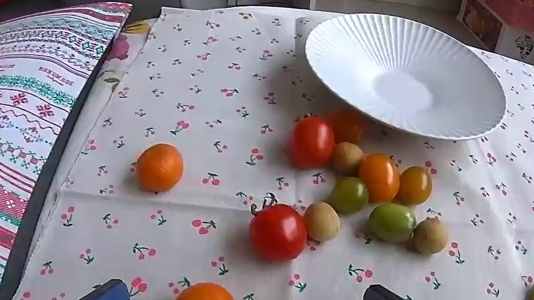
### Given the small orange at (159, 165), is the red tomato at (277, 230) left or right of it in the image?
right

### In image coordinates, must the red tomato at (277, 230) move up or down to reach the small orange at (159, 165)?
up

### Suppose the fingers open to 3 inches. Is the red tomato at (277, 230) too wide to slip between them? Reply YES or NO.
NO

### Is the small orange at (159, 165) narrow enough for the robot's fingers, which open to 0.7 inches? Reply YES or NO.
NO

